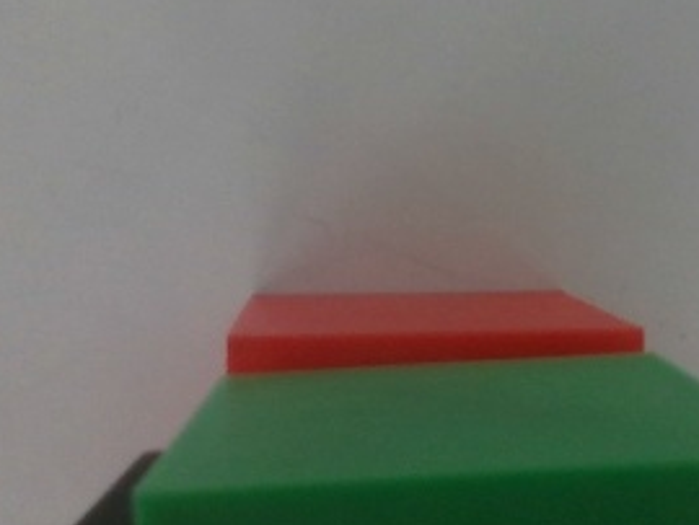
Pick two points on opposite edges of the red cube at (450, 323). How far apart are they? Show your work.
Actual span ≈ 5.6 cm
Edge pixels: (229, 336), (609, 315)
Span in the image = sqrt((609 - 229)^2 + (336 - 315)^2) = 381 px
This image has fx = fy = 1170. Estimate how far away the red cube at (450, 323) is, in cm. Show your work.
Distance = focal length * actual span / span in the image = 1170 * 5.6 / 381 = 17.2 cm
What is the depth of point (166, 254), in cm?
18.4
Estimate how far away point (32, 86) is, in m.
0.181
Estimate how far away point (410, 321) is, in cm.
16.5
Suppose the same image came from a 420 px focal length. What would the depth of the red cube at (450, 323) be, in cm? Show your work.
Distance = focal length * actual span / span in the image = 420 * 5.6 / 381 = 6.2 cm
